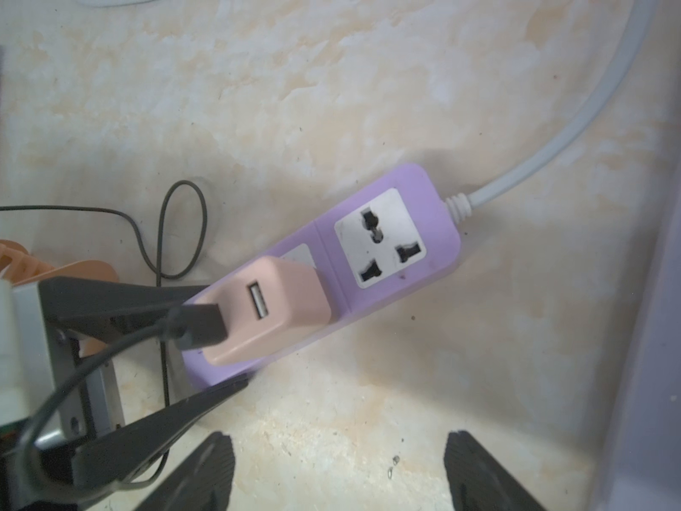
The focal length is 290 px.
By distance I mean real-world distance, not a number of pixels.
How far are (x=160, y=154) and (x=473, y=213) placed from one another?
0.741 ft

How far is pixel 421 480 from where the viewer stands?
136 mm

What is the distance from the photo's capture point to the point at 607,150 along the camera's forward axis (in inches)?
5.03

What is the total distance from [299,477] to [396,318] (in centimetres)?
10.1

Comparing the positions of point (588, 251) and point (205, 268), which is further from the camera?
point (205, 268)

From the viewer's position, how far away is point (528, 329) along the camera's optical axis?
12.9 cm

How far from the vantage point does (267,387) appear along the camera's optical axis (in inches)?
6.67

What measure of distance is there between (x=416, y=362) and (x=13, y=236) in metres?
0.388

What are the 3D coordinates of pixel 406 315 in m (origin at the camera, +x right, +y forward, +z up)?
(0.034, 0.148, -0.029)

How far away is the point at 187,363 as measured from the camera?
15.9 cm

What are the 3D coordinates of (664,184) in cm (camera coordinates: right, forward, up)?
(13.3, 12.0, 2.7)

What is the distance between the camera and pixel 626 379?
0.377ft

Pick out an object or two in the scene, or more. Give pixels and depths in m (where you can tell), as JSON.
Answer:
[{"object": "grey cord", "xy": [575, 132]}, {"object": "plug", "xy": [275, 305], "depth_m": 0.098}, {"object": "strip", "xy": [386, 241], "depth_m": 0.125}]

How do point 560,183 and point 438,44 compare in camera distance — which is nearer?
point 560,183

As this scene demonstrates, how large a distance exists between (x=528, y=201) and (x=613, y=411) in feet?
0.291

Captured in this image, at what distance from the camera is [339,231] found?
13.3 cm

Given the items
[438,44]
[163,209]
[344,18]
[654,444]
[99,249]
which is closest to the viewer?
[654,444]

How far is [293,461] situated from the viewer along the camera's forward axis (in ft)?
0.522
